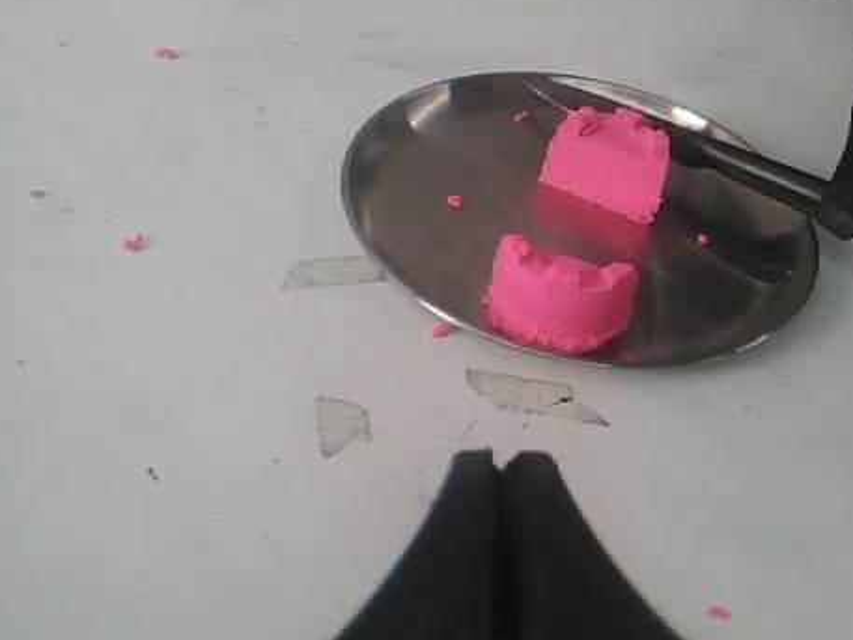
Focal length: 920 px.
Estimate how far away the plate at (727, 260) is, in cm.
48.6
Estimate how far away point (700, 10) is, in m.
0.75
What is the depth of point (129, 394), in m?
0.37
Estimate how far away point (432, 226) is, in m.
0.48
